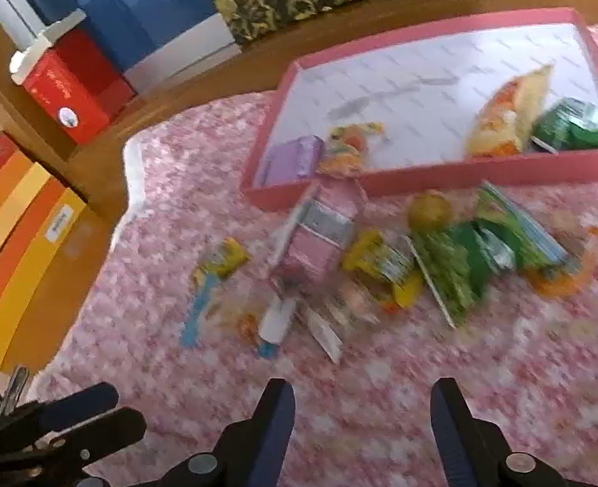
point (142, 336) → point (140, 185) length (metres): 0.236
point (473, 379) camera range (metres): 0.160
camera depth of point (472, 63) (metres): 0.292
